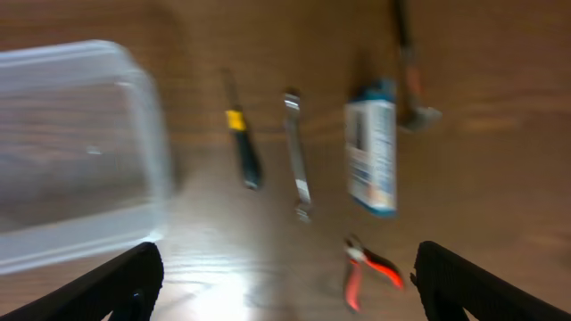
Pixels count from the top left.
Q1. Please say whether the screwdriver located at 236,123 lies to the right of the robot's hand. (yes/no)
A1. no

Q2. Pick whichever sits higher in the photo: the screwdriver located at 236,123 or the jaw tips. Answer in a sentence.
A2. The screwdriver located at 236,123 is higher in the photo.

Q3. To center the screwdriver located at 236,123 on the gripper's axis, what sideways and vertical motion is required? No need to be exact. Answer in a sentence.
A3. To line the gripper up with the screwdriver located at 236,123 in its own frame, it should move 6 centimeters left and 4 centimeters down.

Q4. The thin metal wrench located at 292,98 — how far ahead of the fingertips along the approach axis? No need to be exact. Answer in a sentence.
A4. Depth-wise, along the approach, the thin metal wrench located at 292,98 lies in front of the fingers by 29 centimeters.

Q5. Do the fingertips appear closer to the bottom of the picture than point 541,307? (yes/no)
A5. No.

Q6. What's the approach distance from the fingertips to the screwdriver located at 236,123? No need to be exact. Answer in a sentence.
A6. The along-axis distance from the fingertips to the screwdriver located at 236,123 works out to 27 centimeters.

